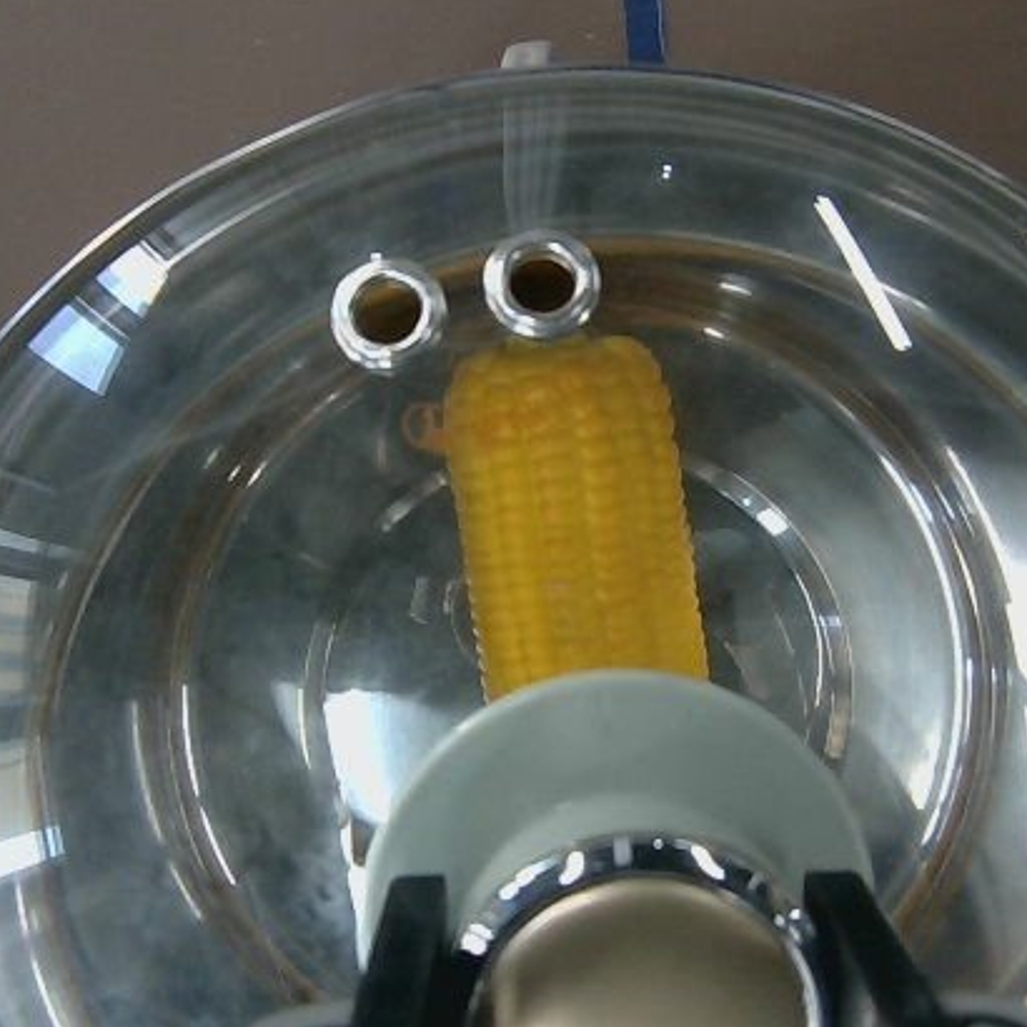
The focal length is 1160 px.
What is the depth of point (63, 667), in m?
0.21
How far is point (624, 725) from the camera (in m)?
0.16
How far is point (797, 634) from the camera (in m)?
0.28
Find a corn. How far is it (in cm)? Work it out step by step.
Location: (562, 432)
Opposite edges: (462, 529), (683, 499)
Size in the image = sqrt((683 - 462)^2 + (529 - 499)^2) = 223 px
Physical size: about 4.5 cm
Depth = focal length * physical size / size in the image = 1160 * 4.5 / 223 = 23.4 cm
